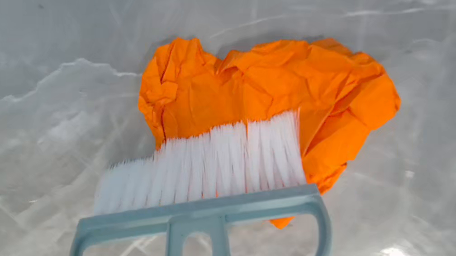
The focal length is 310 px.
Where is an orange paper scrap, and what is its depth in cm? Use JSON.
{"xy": [202, 93], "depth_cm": 16.3}
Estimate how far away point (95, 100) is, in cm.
17.8
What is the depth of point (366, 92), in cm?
14.4
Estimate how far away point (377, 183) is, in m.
0.152
